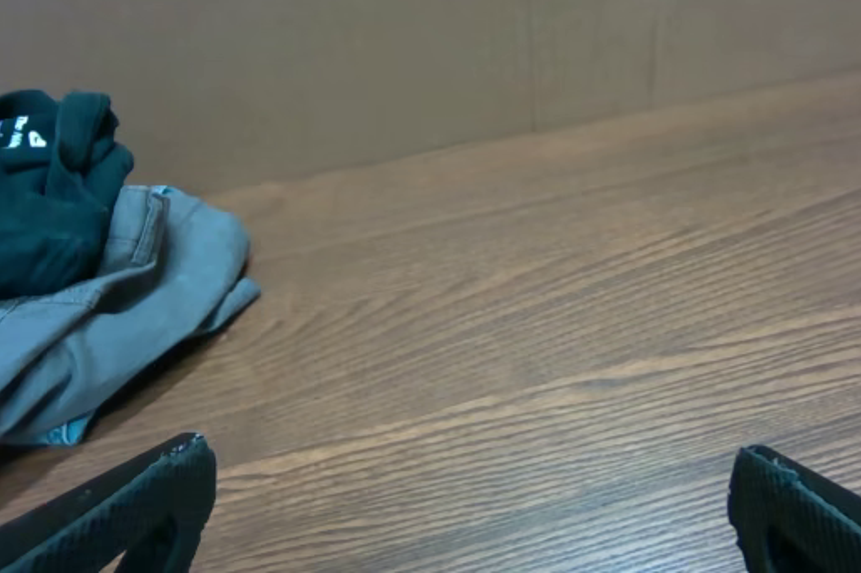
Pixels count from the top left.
the dark garment near (27, 189) lateral side relative to the gripper ... left
remaining stroke from the gripper tips to the grey garment near (42, 354) ... 16.5 centimeters
fingertip-to-grey garment near (42, 354) lateral offset ... left: 22.9 centimeters
